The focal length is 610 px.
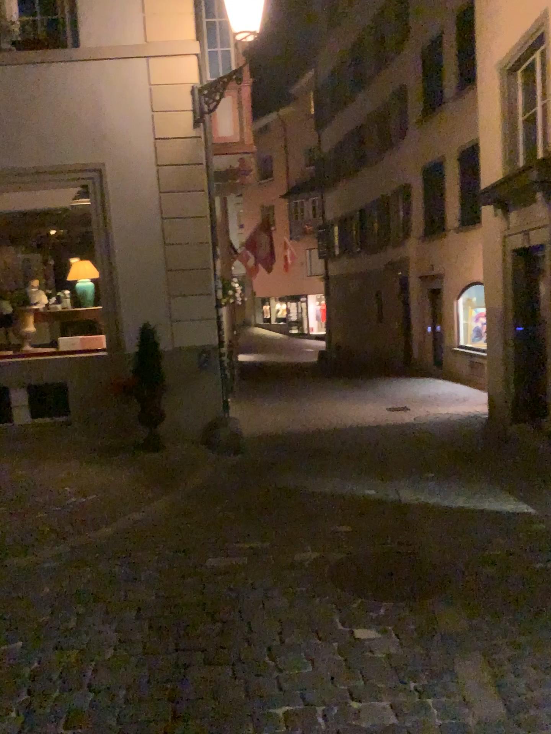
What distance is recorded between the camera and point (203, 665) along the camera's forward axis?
270 centimetres

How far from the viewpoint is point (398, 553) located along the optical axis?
3994 mm

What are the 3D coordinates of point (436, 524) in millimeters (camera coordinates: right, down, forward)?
(1179, 1208, 4449)

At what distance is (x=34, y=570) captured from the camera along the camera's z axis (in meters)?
3.83

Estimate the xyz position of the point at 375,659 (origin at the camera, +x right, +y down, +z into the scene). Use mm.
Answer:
(453, 1341, 2723)

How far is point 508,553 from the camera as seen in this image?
12.6ft

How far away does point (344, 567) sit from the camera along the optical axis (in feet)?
12.4

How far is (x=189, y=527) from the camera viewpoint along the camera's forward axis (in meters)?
4.62

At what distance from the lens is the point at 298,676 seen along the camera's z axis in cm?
258

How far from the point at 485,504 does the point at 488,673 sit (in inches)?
86.3

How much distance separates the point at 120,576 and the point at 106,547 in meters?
0.59

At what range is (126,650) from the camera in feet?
9.33

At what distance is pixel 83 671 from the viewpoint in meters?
2.68

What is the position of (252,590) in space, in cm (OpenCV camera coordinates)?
(-12, 132, 348)
